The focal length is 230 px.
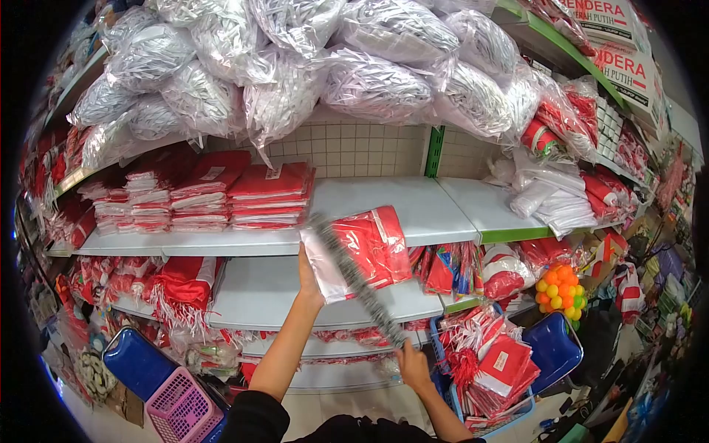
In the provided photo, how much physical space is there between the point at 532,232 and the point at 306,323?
2.443 feet

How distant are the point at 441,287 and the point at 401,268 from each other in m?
0.350

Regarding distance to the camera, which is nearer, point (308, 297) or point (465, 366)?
point (308, 297)

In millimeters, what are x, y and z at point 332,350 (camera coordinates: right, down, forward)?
(-149, 619, 976)

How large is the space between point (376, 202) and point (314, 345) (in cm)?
78.0

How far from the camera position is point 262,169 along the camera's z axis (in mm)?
586

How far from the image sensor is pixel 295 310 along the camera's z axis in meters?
0.392

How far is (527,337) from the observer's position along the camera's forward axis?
768mm

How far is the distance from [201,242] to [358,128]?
1.982 feet

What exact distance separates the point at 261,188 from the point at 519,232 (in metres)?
0.765

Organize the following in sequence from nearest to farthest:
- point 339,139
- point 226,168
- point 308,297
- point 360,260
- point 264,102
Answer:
point 264,102
point 308,297
point 360,260
point 226,168
point 339,139

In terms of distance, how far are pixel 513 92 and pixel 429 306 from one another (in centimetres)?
71.9

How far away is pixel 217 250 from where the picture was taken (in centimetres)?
50.9

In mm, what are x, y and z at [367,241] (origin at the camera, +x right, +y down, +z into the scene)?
(8, 42, 510)

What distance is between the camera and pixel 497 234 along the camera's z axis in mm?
588

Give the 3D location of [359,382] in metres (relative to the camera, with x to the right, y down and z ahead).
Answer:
(-0.023, 0.915, 1.072)

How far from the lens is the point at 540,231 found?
630mm

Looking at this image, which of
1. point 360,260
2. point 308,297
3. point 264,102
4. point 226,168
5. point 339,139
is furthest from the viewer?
point 339,139

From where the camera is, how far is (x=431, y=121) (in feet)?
1.003

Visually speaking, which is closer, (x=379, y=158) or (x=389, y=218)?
(x=389, y=218)

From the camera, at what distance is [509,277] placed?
72.8 cm

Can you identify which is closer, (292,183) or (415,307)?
(292,183)

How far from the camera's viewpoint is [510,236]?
23.86 inches
